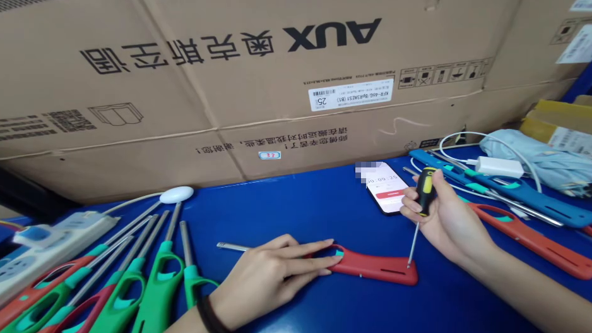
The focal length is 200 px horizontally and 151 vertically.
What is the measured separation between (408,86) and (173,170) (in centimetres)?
48.3

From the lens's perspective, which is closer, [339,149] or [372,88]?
[372,88]

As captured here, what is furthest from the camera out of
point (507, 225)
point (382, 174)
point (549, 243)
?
point (382, 174)

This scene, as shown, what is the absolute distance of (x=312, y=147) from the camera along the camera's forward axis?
414 mm

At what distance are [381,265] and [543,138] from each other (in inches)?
18.47

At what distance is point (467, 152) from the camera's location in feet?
1.633

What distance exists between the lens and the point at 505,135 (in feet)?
1.281

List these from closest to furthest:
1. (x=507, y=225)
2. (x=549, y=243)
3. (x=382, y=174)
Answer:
(x=549, y=243)
(x=507, y=225)
(x=382, y=174)

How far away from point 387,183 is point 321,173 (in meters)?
0.148

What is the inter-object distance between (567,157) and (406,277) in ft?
1.272

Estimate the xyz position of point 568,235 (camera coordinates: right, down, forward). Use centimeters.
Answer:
(38.1, 12.6, 25.9)

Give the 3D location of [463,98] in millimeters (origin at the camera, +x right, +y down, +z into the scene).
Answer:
(330, -175, 354)

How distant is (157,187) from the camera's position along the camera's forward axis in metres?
0.459

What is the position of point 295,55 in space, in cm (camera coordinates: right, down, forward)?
(0.2, -20.7, 26.9)

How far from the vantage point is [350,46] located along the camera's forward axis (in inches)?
10.44

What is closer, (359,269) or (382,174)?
(359,269)

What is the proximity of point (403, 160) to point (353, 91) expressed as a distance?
0.251m

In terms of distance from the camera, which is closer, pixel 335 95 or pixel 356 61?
pixel 356 61

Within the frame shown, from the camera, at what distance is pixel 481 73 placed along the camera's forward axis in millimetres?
315

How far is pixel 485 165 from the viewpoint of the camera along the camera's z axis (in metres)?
0.360

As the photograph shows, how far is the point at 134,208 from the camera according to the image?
1.475 feet

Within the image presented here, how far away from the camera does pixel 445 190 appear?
22.4 centimetres

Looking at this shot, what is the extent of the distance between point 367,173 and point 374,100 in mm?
190
